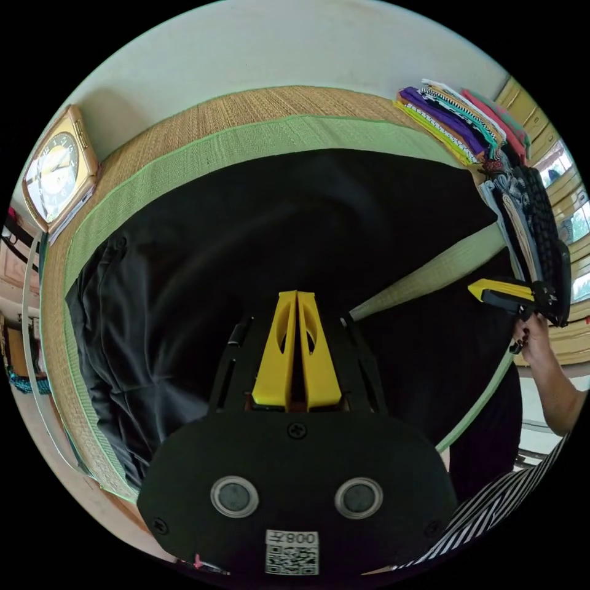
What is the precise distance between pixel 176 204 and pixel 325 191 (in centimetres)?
20.7

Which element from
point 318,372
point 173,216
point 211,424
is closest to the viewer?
point 211,424

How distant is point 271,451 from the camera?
0.041 m

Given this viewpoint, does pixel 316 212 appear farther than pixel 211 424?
Yes

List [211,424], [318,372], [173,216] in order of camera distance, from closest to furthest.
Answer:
[211,424], [318,372], [173,216]

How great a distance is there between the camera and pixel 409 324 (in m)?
0.195

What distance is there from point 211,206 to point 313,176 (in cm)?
14.4

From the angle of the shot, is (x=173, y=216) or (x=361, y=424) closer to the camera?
(x=361, y=424)

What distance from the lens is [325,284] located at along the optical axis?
19.1 cm

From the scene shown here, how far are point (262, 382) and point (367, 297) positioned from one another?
169 mm

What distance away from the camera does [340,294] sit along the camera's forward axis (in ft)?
0.634

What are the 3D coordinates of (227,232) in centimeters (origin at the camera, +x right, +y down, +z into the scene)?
(-8.3, -8.1, 18.3)

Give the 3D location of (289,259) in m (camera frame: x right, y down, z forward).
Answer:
(-0.010, -0.047, 0.188)

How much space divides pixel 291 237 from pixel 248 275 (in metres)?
0.064

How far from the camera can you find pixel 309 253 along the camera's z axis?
19.1 centimetres

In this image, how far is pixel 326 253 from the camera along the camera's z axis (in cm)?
19.2

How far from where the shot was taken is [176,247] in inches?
6.94

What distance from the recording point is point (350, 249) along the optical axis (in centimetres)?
19.7

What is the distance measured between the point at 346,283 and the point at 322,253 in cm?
4.3

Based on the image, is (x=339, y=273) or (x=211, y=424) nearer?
(x=211, y=424)

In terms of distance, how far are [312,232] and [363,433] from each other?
0.192 meters

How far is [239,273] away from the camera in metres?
0.180

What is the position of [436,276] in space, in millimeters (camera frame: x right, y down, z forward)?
(212, -39, 215)
